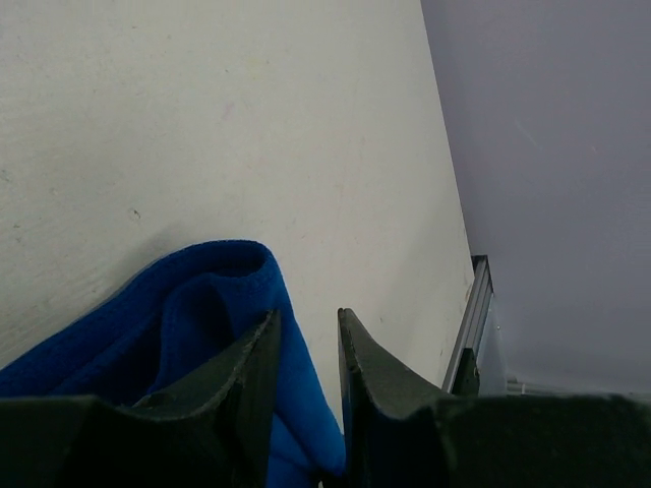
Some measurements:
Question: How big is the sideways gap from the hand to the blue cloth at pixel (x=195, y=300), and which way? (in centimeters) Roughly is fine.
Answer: 4 cm to the left.

